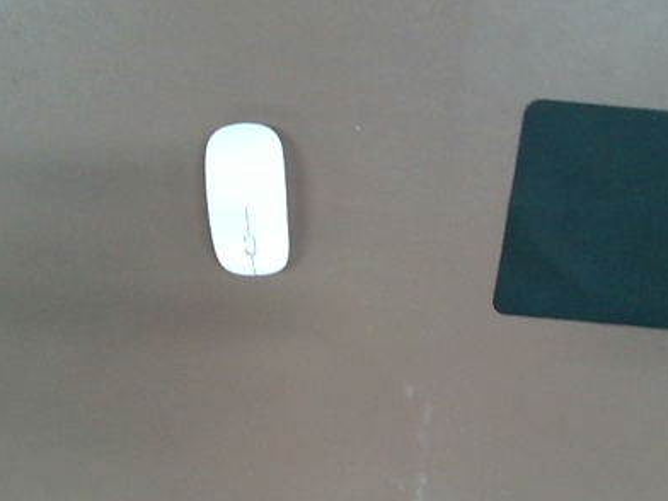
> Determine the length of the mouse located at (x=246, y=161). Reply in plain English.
The estimate for the length of the mouse located at (x=246, y=161) is 11.2 cm.
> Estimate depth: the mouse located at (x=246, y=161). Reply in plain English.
The mouse located at (x=246, y=161) sits 47.5 cm from the camera.
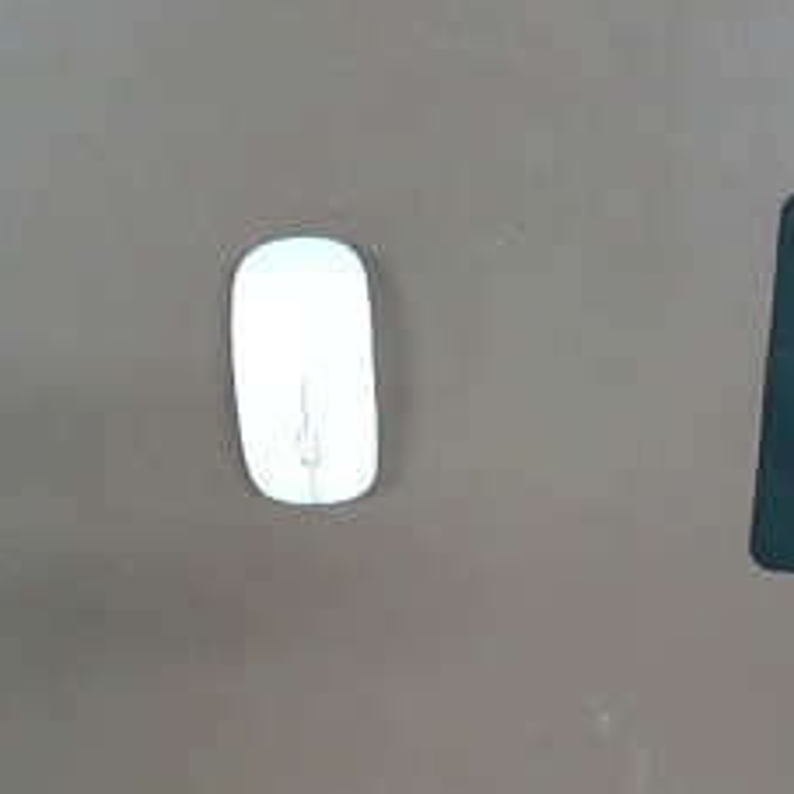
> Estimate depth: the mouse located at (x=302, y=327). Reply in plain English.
The mouse located at (x=302, y=327) sits 56.1 cm from the camera.
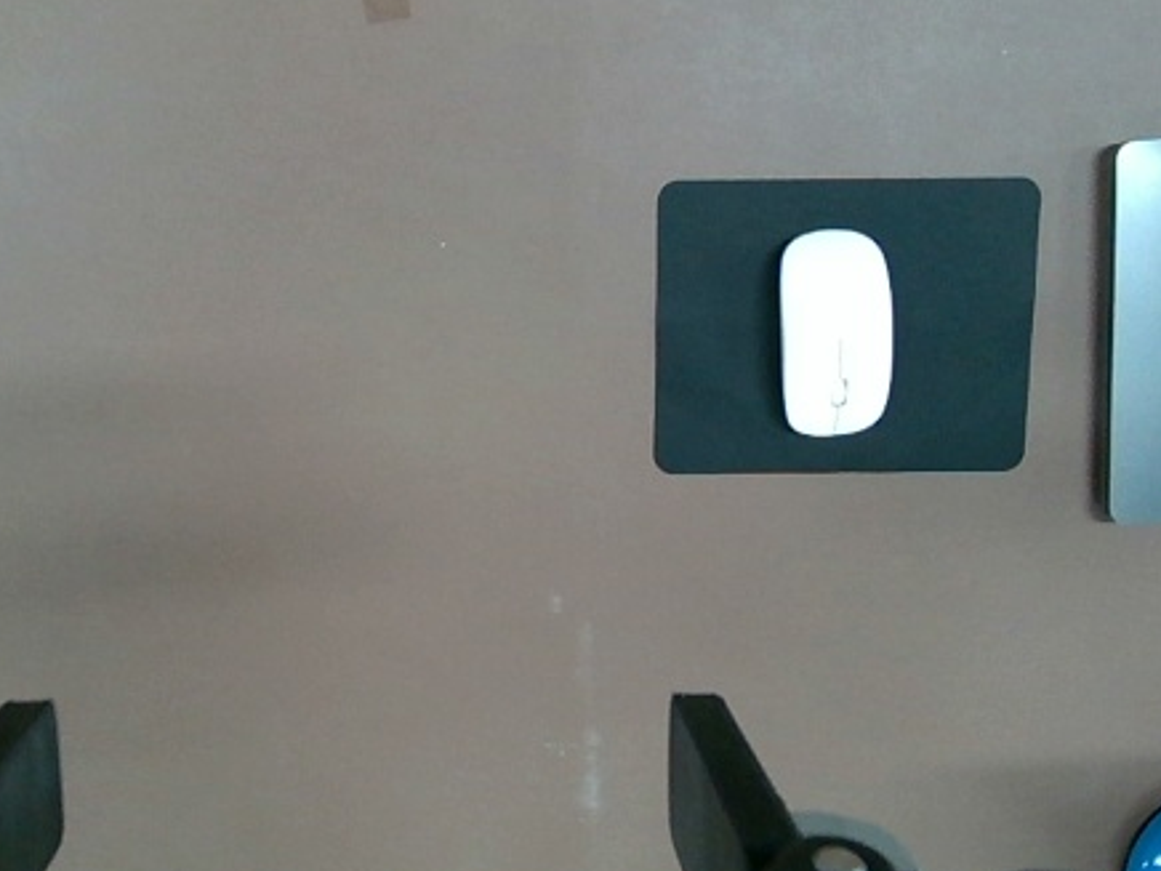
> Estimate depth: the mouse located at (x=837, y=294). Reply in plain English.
The mouse located at (x=837, y=294) sits 55.4 cm from the camera.
